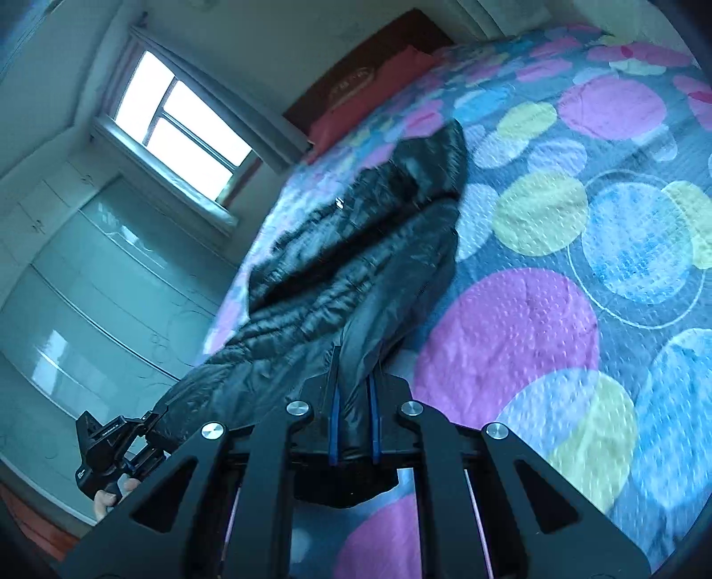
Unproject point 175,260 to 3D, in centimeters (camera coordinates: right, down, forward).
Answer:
(-176.0, -27.4, 222.1)

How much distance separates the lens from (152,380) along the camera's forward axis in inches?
64.11

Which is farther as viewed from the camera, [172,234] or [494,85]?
[172,234]

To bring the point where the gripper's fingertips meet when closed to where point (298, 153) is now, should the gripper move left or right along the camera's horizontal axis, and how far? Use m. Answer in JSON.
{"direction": "left", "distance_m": 0.420}

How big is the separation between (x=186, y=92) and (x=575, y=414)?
2.819m

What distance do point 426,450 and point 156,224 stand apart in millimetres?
3034

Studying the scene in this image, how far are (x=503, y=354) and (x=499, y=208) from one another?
6.23 inches

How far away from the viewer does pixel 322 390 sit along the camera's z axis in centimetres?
9.1

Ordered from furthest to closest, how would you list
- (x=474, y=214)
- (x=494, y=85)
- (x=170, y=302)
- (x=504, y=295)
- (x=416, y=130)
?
1. (x=170, y=302)
2. (x=416, y=130)
3. (x=494, y=85)
4. (x=474, y=214)
5. (x=504, y=295)

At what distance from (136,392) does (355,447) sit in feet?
7.650

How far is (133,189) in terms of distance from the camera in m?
1.949

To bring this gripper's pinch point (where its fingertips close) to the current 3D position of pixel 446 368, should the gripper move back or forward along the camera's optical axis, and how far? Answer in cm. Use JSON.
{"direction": "forward", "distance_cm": 6.9}

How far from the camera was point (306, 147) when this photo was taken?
175.6cm

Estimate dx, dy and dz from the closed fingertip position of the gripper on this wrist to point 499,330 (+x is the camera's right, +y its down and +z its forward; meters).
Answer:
(0.106, -0.005, 0.055)

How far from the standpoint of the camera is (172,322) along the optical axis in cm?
196.3

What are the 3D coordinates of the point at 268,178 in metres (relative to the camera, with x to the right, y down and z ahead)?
(-0.737, -0.924, 2.079)

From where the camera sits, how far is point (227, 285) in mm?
2594

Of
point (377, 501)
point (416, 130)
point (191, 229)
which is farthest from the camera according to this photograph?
point (191, 229)

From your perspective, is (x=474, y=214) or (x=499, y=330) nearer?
(x=499, y=330)

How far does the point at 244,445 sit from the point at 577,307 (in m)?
0.204

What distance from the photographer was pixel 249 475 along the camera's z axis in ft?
0.160

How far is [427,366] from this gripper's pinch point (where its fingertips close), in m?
0.104

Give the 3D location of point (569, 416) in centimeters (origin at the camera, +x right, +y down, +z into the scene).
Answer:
(12.7, 7.6, 11.2)

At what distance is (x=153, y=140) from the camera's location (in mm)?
1836

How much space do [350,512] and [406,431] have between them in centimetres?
17.2

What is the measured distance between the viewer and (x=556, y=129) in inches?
8.74

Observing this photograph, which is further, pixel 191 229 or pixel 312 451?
pixel 191 229
